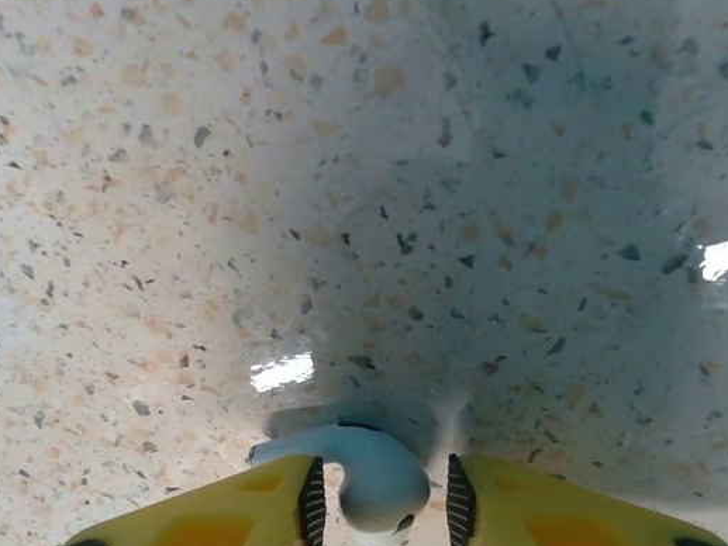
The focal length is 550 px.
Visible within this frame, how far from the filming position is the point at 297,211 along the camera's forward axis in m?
0.08

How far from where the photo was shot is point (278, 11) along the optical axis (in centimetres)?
7.2

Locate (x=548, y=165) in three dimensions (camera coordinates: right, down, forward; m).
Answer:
(0.024, -0.014, 0.071)

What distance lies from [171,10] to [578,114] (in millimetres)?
56

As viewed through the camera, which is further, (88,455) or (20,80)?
(88,455)

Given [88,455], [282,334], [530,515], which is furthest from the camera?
[88,455]

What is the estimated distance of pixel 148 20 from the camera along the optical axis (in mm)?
77

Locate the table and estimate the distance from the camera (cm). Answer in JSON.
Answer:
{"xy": [137, 145], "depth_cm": 8.6}

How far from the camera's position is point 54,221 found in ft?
0.32

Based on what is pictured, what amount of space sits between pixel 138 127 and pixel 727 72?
0.260 feet

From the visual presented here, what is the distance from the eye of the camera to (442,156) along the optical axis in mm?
74

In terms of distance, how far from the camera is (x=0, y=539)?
14.6cm

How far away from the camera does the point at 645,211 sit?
2.74 inches

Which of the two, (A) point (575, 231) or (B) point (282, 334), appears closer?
(A) point (575, 231)

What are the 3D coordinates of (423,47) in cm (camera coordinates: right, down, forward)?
(0.7, -2.8, 6.9)

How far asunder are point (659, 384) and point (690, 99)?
40mm

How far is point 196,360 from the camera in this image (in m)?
0.10

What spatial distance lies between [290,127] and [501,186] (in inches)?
1.20
